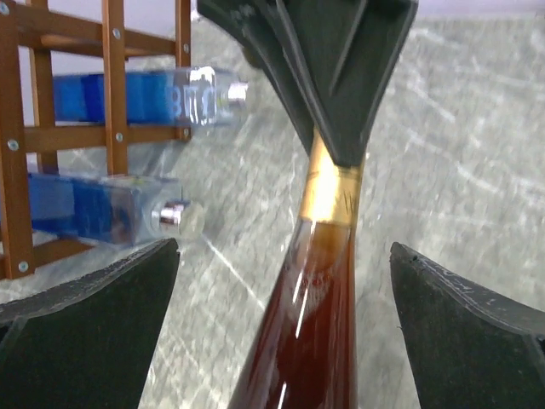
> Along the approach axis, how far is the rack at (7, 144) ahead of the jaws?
About 141 mm along the axis.
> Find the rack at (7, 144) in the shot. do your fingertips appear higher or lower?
The fingertips are lower in the shot.
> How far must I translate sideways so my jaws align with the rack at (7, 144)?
Roughly 230 mm to the left.
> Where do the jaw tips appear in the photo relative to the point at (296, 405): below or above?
The jaw tips appear above the point at (296, 405) in the photo.
